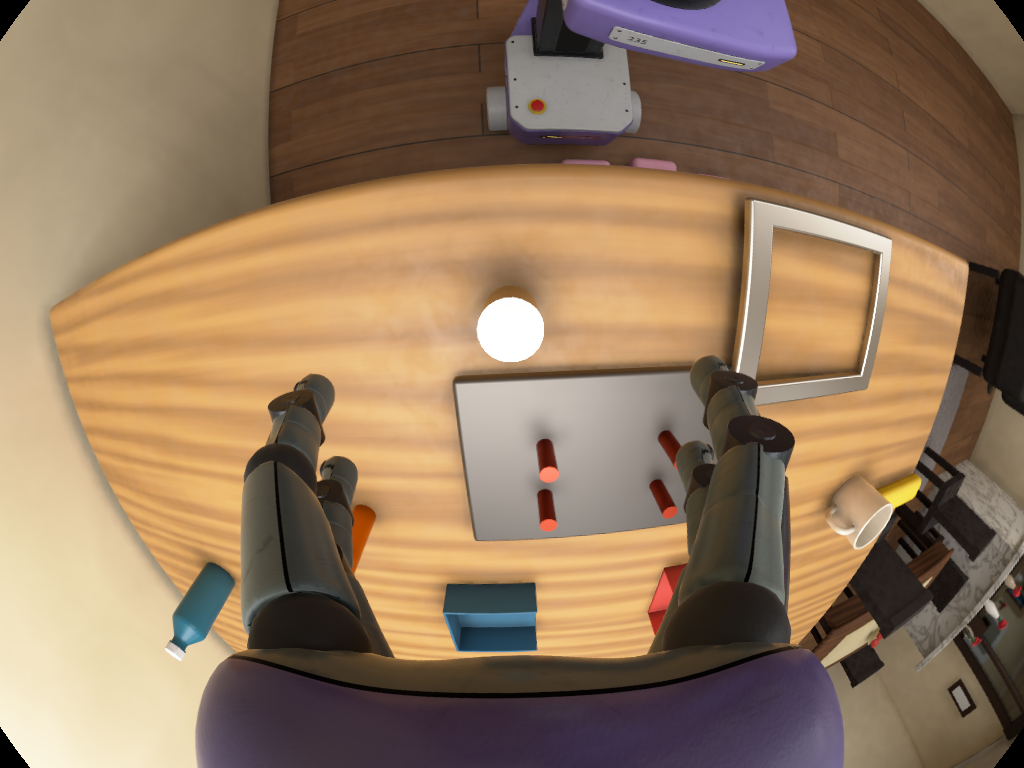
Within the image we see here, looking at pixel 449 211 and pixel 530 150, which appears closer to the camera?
pixel 449 211

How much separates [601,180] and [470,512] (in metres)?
0.343

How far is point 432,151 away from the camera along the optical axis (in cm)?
102.2

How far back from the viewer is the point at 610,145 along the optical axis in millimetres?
1015

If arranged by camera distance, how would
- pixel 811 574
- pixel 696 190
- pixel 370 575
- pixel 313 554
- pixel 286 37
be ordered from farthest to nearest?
pixel 286 37 > pixel 811 574 > pixel 370 575 > pixel 696 190 > pixel 313 554

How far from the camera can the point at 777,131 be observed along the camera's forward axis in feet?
3.079

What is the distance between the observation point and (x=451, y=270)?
29.4cm

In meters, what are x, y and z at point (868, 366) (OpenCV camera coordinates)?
(0.450, -0.022, 0.315)

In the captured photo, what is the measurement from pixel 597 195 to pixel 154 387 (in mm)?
571

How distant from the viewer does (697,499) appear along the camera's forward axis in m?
0.109

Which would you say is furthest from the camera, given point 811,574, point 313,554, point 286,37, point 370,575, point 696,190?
point 286,37

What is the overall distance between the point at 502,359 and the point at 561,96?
0.891m

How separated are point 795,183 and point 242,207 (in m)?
2.025

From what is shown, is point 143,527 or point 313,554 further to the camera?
point 143,527

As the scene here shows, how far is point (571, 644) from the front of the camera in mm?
527

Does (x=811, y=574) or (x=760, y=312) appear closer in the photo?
(x=760, y=312)

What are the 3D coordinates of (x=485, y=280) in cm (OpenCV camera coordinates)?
(-2.2, -8.5, 29.8)

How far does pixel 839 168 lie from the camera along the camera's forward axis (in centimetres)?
96.1

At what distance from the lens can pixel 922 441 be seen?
1.276 feet

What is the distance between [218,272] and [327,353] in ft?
0.508

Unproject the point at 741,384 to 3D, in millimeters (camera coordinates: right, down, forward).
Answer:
(70, 0, 98)

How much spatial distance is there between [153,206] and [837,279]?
1306 mm

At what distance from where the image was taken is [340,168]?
3.367 ft
